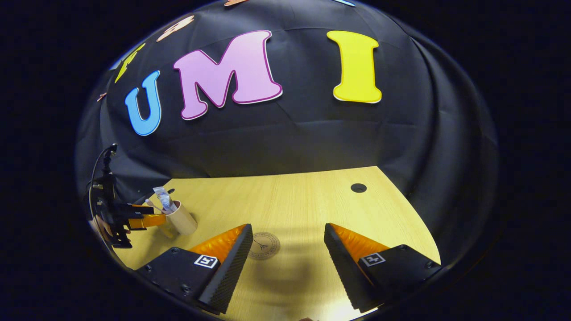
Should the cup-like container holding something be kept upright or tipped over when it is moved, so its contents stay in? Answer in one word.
Upright
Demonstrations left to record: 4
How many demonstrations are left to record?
There are 4 demonstrations left to record.
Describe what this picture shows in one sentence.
A fisheye view shows two black and orange gripper fingers over a pale wooden table, with a cup-like container on the left and large colourful letters on a black cloth behind.
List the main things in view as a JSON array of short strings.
["gripper fingers", "wooden tabletop", "cup-like container with something in it", "black cloth backdrop", "colourful letters", "black and orange device on the left"]
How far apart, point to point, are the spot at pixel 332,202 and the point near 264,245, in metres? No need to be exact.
0.23
